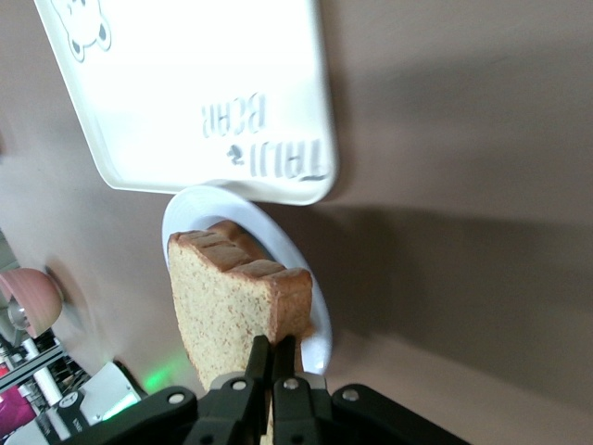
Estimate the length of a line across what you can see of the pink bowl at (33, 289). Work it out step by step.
Real span ≈ 16.8 cm
Opposite edges: (14, 269), (52, 323)
Apparent span = √((52 − 14)² + (323 − 269)²) = 66 px
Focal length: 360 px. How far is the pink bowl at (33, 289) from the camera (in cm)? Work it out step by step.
Depth = focal length × real span ÷ apparent span = 360 × 16.8 ÷ 66 = 91.6 cm
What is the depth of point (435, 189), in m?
0.221
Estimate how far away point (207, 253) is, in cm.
19.5
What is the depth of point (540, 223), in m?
0.193
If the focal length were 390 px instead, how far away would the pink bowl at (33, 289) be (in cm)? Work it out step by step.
Depth = focal length × real span ÷ apparent span = 390 × 16.8 ÷ 66 = 99.3 cm
